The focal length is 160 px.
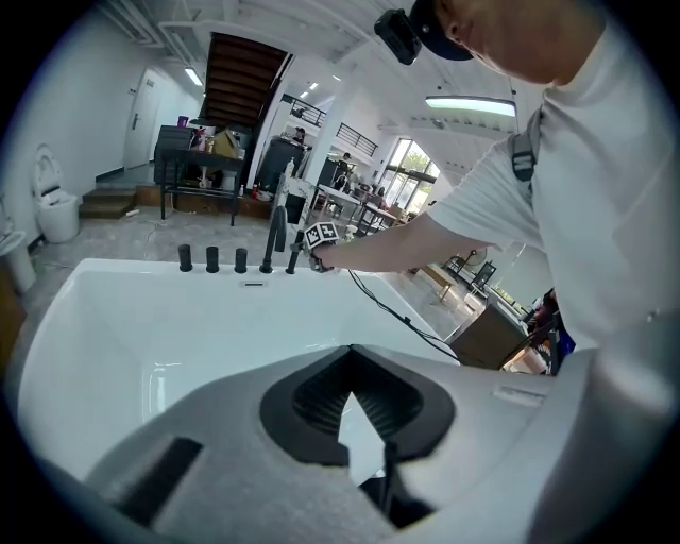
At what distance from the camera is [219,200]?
6.349 feet

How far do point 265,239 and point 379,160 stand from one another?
517.2 centimetres

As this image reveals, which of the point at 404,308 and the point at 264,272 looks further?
the point at 404,308

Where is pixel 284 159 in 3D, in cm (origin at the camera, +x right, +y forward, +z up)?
(-99.6, 224.0, 178.7)

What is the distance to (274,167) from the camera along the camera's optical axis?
2.247m

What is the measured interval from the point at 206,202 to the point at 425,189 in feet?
18.246

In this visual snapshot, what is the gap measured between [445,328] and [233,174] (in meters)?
3.961

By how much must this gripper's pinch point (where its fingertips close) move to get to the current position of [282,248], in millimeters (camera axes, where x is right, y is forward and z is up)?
(-166, 275, 106)

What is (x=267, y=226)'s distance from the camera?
2263mm

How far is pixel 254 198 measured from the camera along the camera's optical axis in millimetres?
2256

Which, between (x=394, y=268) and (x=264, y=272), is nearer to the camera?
(x=394, y=268)

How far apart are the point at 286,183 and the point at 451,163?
437.4cm

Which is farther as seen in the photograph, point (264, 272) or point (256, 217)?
point (256, 217)

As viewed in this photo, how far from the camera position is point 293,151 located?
7.314ft

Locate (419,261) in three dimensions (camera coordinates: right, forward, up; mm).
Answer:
(170, 352, 17)

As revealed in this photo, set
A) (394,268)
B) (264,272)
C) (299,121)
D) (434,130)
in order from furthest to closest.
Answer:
(299,121), (434,130), (264,272), (394,268)

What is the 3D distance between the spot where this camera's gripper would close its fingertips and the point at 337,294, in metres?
0.644

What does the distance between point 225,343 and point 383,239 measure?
0.538 meters

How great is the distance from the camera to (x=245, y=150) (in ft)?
7.715

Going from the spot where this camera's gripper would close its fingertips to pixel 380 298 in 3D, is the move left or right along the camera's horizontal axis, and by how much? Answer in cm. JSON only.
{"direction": "right", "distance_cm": 18.9}

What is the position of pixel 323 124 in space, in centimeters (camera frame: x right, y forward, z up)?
(-34.8, 205.2, 231.4)

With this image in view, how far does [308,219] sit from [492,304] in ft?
10.084

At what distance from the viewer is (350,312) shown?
0.697 meters

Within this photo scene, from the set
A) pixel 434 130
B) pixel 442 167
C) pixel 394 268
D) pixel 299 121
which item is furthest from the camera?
pixel 299 121

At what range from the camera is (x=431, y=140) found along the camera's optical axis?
2.880 meters

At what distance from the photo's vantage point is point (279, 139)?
2025 millimetres

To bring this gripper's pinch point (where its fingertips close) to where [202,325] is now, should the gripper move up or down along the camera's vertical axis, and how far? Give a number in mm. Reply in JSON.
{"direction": "down", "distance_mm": 125}
